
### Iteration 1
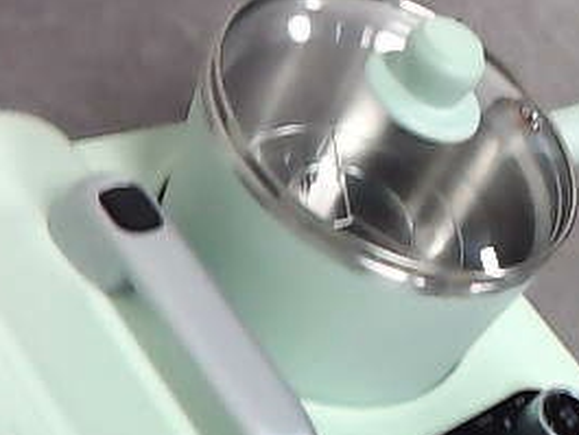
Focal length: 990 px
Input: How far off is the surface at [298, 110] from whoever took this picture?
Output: around 43.6cm
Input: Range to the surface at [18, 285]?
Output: around 36.0cm
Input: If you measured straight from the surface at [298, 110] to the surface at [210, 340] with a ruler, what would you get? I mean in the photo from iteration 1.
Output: around 14.3cm

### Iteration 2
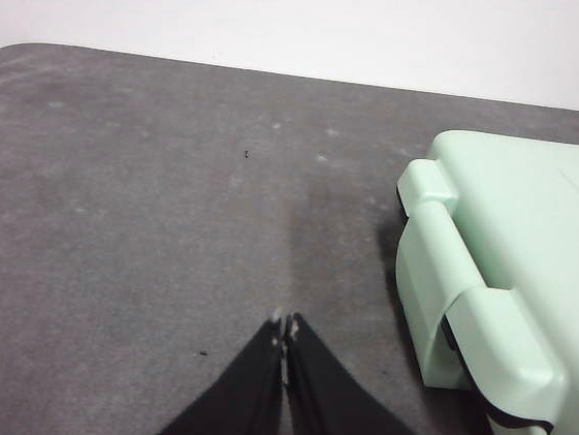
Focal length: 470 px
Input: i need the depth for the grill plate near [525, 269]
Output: around 20.7cm
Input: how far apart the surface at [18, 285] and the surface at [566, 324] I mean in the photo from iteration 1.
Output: around 33.3cm
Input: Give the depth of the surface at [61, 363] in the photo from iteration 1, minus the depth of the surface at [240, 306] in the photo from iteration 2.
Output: 6.0cm
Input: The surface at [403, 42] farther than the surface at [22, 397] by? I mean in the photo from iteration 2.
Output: around 44.1cm
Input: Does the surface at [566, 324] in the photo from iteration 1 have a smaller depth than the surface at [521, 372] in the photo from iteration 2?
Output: no
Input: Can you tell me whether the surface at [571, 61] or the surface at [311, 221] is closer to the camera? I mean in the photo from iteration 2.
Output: the surface at [311, 221]
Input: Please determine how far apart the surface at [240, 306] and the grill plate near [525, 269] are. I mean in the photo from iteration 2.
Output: around 15.7cm
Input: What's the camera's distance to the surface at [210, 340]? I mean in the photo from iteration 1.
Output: around 32.5cm
